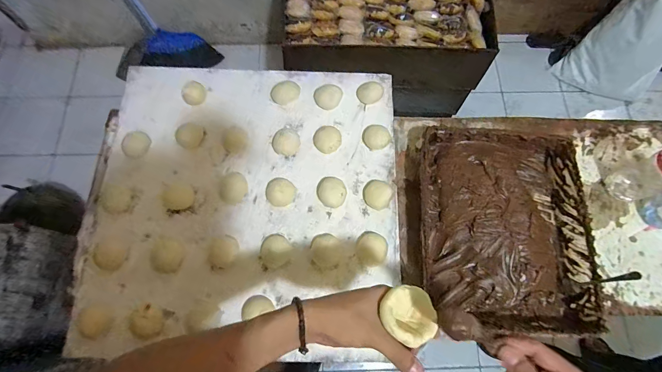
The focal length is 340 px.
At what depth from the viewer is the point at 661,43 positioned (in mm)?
1514

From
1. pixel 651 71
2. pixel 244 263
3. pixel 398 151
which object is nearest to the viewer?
pixel 244 263

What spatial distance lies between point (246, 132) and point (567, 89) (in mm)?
1827

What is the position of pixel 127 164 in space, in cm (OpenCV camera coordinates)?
(-41.0, -4.3, 67.8)

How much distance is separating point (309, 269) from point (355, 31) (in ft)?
2.807

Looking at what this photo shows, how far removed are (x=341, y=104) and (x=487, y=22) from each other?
776mm

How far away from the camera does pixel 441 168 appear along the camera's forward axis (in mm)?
678

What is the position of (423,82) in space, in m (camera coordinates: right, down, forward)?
(0.320, -0.359, 1.174)

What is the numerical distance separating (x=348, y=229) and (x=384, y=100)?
28.7 cm

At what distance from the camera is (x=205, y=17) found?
1620 mm

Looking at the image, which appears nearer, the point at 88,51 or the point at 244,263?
the point at 244,263

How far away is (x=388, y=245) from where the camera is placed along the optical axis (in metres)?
0.620

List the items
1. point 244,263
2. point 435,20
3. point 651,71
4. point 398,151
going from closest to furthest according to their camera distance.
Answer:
point 244,263 < point 398,151 < point 435,20 < point 651,71

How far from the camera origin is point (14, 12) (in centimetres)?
162.3

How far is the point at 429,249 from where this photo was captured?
2.073 ft

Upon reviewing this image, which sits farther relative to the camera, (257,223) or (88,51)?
(88,51)

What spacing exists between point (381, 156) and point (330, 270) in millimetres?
245

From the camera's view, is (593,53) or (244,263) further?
(593,53)

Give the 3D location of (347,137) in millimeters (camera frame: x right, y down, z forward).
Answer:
(35, -101, 703)

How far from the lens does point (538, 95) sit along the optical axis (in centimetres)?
186.8

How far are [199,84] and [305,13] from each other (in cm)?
58.5

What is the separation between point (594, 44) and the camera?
1.629 m

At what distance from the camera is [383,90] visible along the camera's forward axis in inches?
28.50
